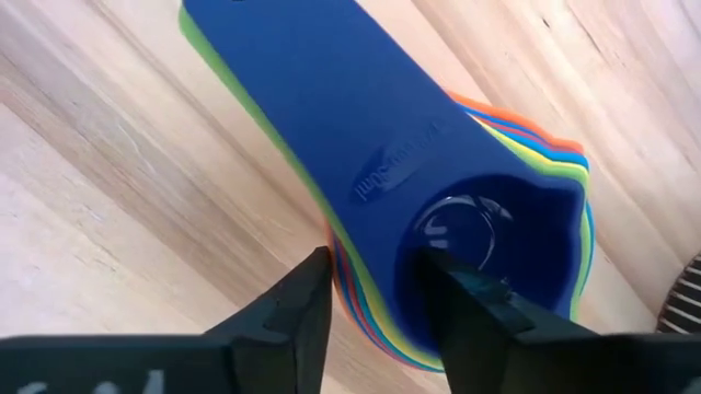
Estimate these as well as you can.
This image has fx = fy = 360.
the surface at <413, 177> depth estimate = 9.7 cm
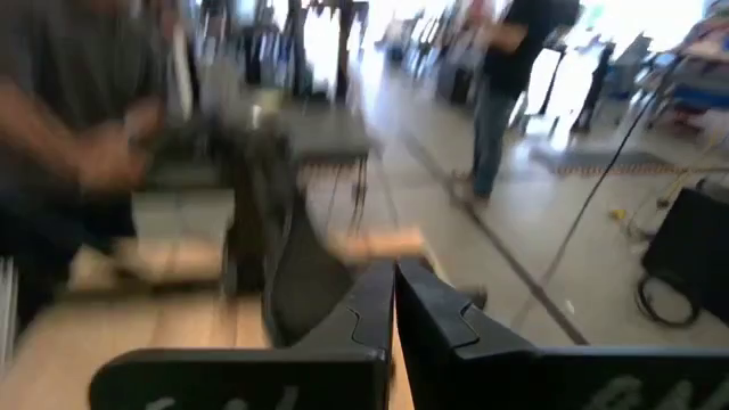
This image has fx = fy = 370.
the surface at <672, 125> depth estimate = 449.1 cm
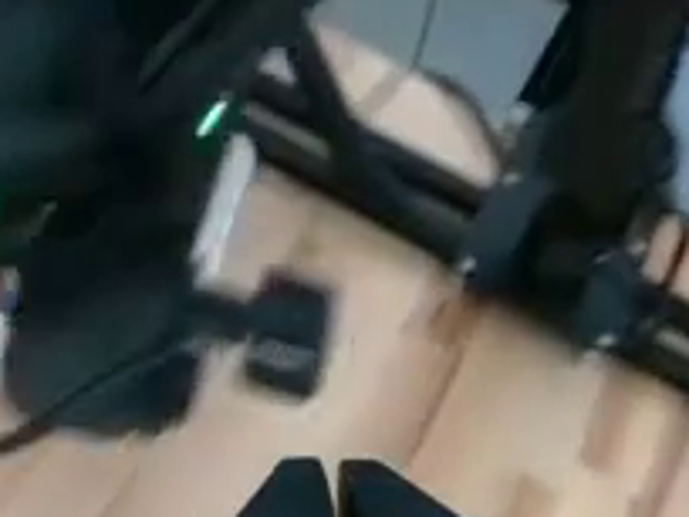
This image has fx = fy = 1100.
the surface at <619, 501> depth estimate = 70.4 cm
